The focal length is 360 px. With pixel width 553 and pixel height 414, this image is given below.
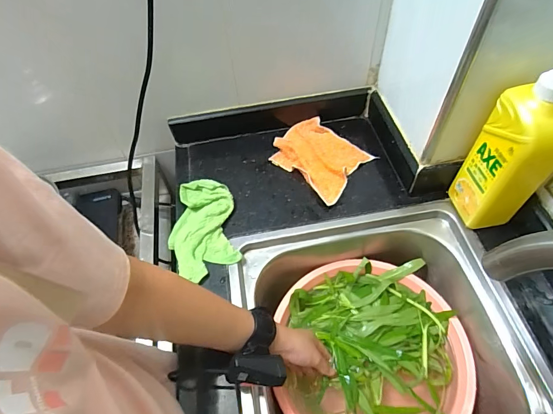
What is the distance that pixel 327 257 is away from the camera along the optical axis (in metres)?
0.65

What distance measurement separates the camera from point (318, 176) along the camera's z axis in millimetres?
638

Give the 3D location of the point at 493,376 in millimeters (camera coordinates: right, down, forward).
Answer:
(314, 245, 518)

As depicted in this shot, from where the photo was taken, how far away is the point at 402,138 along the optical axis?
0.61 meters

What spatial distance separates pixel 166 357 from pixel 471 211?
49.7cm

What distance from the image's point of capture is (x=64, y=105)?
731 millimetres

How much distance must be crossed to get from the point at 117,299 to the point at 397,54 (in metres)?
0.63

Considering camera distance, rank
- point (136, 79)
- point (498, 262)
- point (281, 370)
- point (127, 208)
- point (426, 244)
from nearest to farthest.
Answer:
point (498, 262) → point (281, 370) → point (426, 244) → point (136, 79) → point (127, 208)

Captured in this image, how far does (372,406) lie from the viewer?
0.54m

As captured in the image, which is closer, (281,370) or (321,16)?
(281,370)

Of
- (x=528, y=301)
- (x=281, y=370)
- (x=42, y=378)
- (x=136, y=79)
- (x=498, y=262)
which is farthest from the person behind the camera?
(x=136, y=79)

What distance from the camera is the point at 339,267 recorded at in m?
0.64

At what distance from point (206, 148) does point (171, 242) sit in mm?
226

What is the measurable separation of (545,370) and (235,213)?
48.4 cm

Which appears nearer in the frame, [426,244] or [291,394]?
[291,394]

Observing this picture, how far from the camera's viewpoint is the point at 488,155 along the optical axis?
48.6cm

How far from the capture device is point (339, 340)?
59.0 cm

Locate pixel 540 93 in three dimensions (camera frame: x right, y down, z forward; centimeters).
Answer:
(30.1, -13.0, 40.8)

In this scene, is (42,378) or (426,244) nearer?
(42,378)

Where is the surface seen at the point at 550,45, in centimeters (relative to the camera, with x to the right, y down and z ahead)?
(33.4, -19.7, 43.6)

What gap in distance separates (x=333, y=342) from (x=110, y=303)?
394mm

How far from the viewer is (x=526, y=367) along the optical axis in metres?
0.47

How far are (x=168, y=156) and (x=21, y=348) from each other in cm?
56.3
